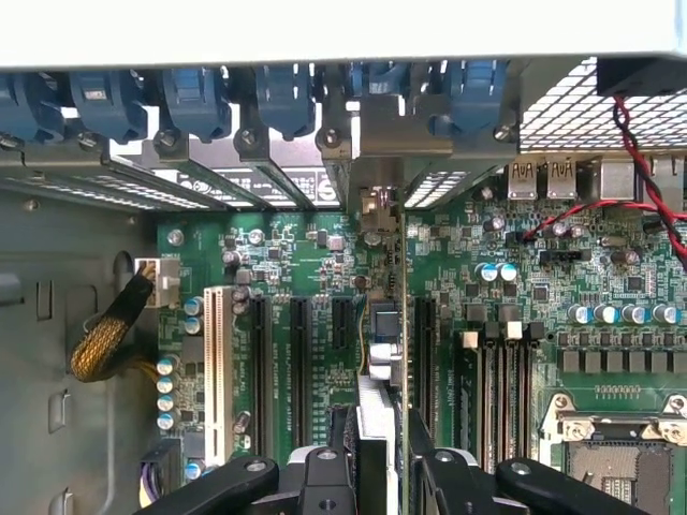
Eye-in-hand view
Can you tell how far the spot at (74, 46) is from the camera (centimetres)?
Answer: 6.2 cm
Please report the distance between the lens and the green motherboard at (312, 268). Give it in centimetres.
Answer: 21.4 cm
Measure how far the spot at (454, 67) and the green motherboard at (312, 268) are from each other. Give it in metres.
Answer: 0.140 m
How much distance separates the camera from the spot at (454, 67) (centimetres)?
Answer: 8.7 cm
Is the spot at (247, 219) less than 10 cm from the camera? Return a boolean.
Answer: False
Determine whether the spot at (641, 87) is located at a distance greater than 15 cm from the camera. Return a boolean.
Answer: False
